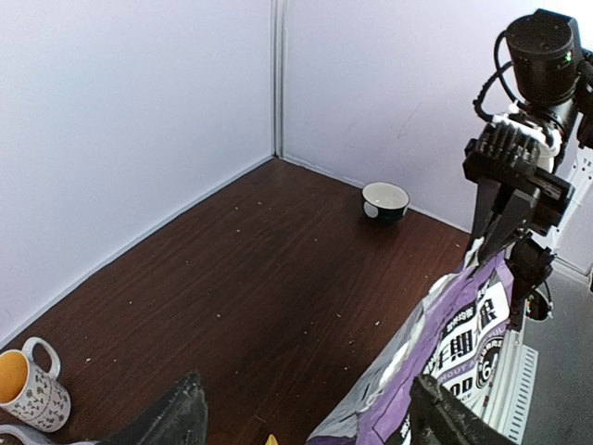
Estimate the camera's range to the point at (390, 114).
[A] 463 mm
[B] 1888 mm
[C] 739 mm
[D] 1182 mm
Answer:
[C] 739 mm
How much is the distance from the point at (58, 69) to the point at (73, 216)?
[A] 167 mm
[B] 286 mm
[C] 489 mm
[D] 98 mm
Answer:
[B] 286 mm
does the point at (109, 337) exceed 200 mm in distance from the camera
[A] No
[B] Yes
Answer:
[B] Yes
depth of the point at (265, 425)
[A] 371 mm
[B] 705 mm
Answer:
[A] 371 mm
